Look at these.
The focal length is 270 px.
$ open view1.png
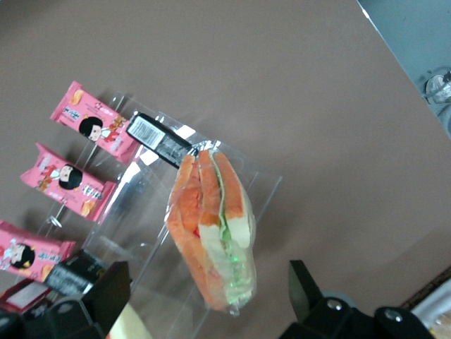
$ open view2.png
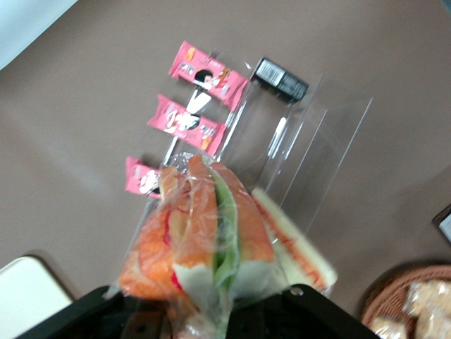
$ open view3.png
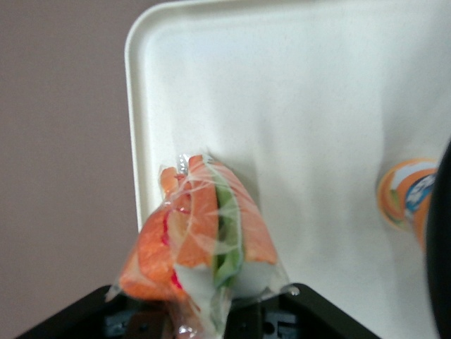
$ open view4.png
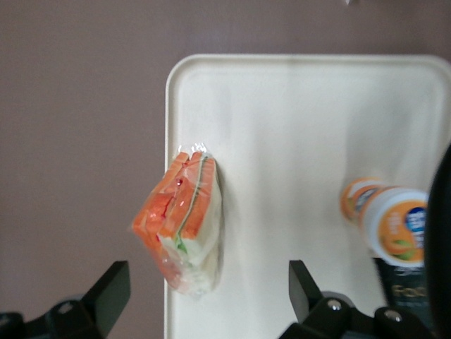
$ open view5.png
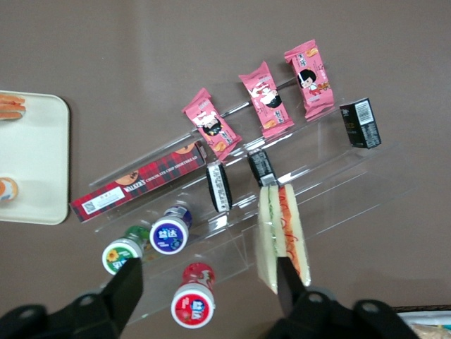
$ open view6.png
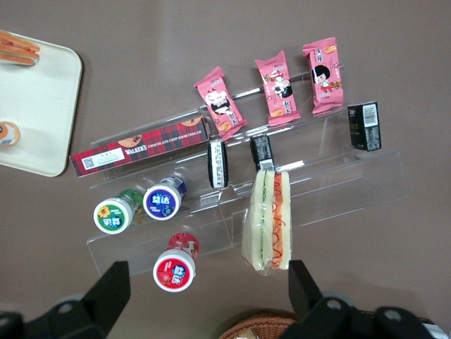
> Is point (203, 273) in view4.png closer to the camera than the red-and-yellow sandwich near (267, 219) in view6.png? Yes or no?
yes
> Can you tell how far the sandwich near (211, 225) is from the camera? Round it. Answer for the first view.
about 0.16 meters
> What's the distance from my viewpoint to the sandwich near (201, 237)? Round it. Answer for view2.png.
about 0.10 meters
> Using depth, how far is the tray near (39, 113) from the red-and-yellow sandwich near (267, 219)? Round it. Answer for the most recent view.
about 0.52 meters
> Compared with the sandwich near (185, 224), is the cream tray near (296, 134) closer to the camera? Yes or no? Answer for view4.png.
no
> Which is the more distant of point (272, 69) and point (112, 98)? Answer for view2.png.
point (112, 98)
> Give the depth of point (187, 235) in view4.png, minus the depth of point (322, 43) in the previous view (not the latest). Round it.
-0.35 meters
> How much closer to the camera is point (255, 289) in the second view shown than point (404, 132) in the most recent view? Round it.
0.46 meters
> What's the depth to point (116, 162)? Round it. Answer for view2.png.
about 0.51 meters
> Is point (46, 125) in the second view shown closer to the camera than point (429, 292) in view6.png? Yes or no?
yes
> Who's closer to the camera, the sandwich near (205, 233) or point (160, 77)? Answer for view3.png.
the sandwich near (205, 233)
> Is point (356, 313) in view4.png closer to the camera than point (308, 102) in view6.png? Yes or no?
yes
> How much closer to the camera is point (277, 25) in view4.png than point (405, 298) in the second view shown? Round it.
0.27 meters
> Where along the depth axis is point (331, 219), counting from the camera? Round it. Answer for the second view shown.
about 0.53 meters
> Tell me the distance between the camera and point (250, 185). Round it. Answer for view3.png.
about 0.20 meters
